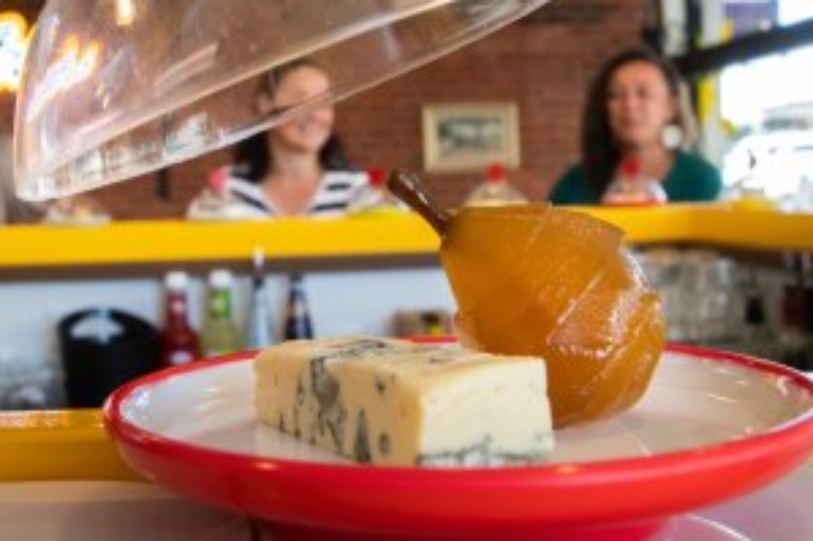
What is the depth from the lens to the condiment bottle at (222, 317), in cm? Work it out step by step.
Opposite edges: (216, 268), (221, 354)
True size parallel to the image plane: about 20.0 cm
Apparent size = sqrt((221 - 216)^2 + (354 - 268)^2) = 86 px
Focal length: about 1180 px
Depth = focal length * true size / apparent size = 1180 * 20.0 / 86 = 274.4 cm
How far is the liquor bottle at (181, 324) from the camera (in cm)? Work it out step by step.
Opposite edges: (176, 270), (182, 364)
True size parallel to the image plane: about 21.8 cm
Apparent size = sqrt((182 - 176)^2 + (364 - 270)^2) = 94 px
Depth = focal length * true size / apparent size = 1180 * 21.8 / 94 = 273.7 cm
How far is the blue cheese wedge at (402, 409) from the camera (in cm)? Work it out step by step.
Opposite edges: (255, 400), (549, 400)
True size parallel to the image plane: about 14.7 cm
Apparent size = 549 - 255 = 294 px
Depth = focal length * true size / apparent size = 1180 * 14.7 / 294 = 59.0 cm
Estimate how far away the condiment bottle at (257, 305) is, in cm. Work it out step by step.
Opposite edges: (255, 249), (262, 347)
True size parallel to the image plane: about 23.5 cm
Apparent size = sqrt((262 - 255)^2 + (347 - 249)^2) = 98 px
Depth = focal length * true size / apparent size = 1180 * 23.5 / 98 = 283.0 cm
